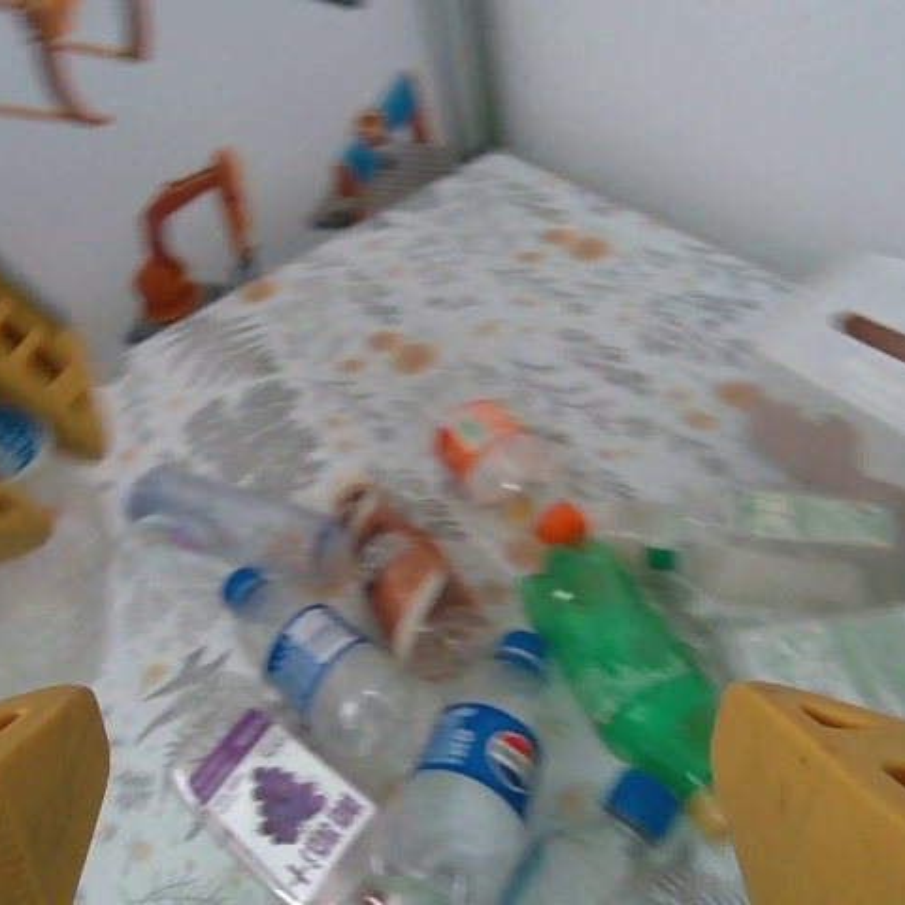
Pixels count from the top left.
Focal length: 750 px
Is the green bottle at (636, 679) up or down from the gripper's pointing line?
down
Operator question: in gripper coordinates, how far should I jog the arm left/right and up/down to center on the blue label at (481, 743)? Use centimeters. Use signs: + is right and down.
[3.4, 19.8]
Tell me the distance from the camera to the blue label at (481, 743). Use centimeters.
33.9
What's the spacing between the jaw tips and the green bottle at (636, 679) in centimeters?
29.3
